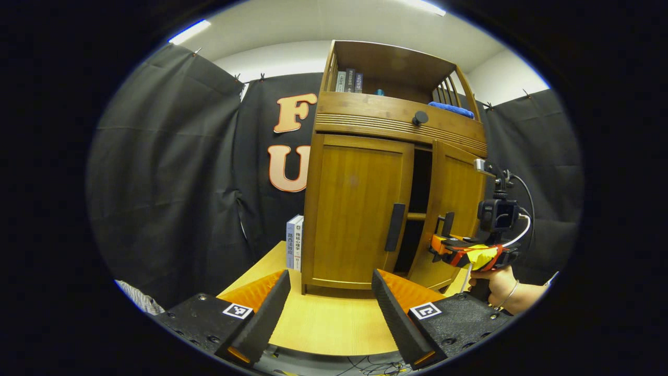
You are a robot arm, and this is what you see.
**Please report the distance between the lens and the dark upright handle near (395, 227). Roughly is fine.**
~39 cm

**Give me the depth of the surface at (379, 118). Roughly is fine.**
~40 cm

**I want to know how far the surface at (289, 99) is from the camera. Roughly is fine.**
~94 cm

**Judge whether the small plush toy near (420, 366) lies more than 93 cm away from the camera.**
Small plush toy not visible

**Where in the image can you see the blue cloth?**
(451, 108)

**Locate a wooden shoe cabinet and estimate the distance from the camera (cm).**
(392, 112), 40 cm

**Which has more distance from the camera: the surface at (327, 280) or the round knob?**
The surface at (327, 280)

